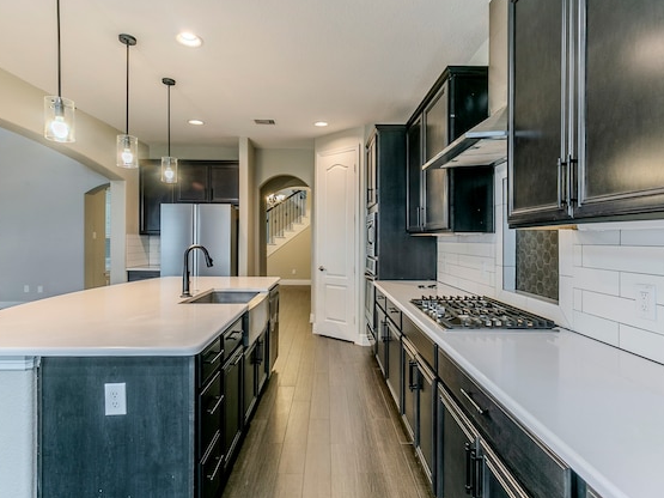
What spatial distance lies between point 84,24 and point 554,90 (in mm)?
2980

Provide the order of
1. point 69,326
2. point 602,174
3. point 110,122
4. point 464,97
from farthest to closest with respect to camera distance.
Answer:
point 110,122
point 464,97
point 69,326
point 602,174

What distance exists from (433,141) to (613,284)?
5.75ft

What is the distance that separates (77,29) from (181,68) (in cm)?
82

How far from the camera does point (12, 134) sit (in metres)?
7.11

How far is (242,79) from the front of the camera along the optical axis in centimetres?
367

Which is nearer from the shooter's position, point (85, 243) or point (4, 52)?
point (4, 52)

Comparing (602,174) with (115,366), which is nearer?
(602,174)

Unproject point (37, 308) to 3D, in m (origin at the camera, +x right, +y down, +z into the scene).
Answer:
(-1.68, 0.34, 2.25)

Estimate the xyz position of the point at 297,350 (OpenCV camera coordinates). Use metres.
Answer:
(-0.42, 1.22, 4.81)

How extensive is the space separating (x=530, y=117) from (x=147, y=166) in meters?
5.74

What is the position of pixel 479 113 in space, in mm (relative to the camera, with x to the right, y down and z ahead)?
(944, -872, 2581)

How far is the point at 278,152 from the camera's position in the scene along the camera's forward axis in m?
6.47

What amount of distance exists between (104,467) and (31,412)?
13.6 inches

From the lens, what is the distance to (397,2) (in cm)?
249

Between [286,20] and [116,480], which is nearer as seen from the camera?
[116,480]

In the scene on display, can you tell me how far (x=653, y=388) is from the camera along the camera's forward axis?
1.12m

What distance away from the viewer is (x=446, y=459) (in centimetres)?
169

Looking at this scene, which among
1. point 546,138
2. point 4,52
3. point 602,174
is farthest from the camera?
point 4,52

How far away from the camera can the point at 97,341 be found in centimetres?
155

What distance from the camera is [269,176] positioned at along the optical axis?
6.51m

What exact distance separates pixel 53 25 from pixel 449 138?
111 inches

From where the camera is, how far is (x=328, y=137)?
5.57 m
